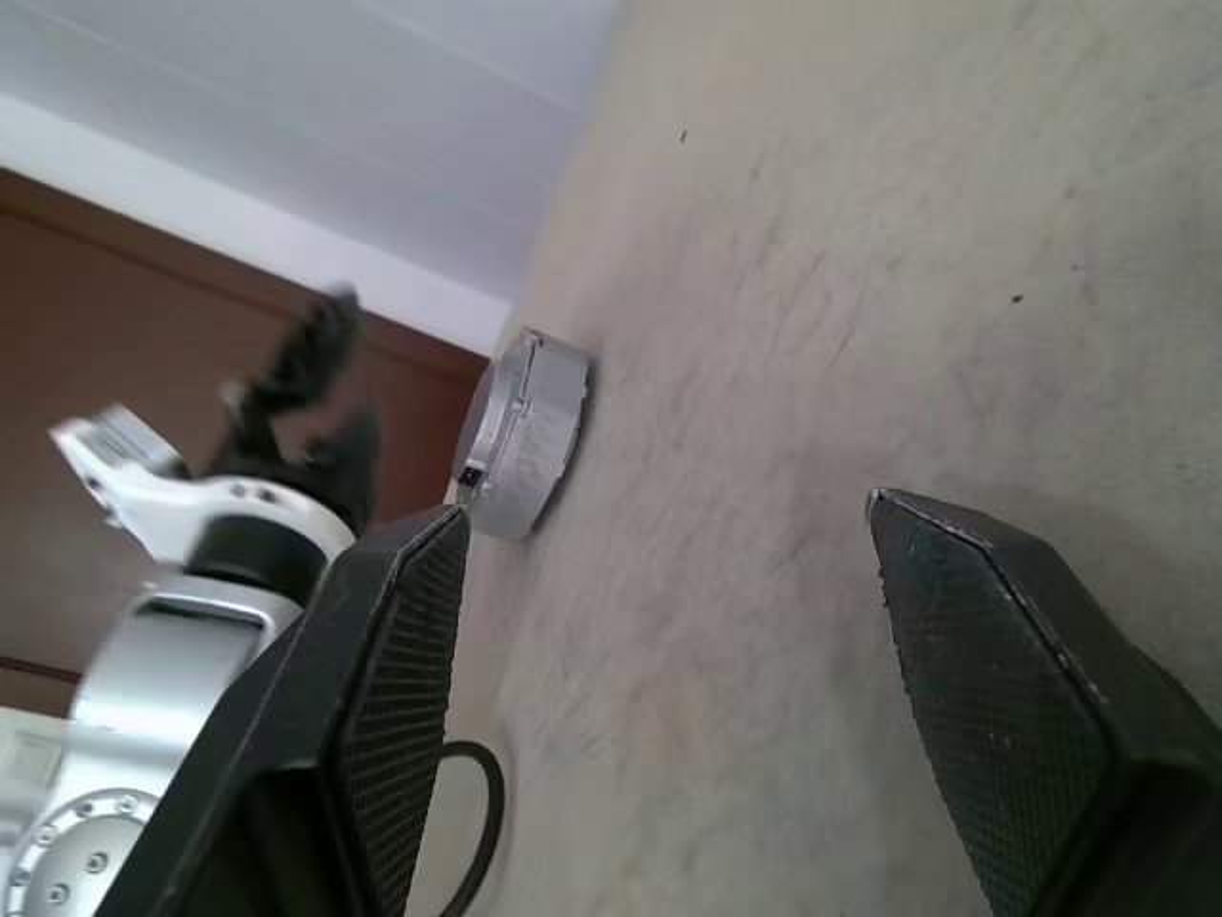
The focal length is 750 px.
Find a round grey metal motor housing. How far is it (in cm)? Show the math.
Pixel: (524, 419)
Edge pixels: (486, 534), (551, 338)
Size in the image = √((551 - 486)² + (534 - 338)²) = 206 px
True size ≈ 8.5 cm
Distance = focal length × true size / size in the image = 750 × 8.5 / 206 = 30.9 cm
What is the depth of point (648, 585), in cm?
18.1
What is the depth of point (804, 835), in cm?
10.0
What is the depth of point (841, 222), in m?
0.153
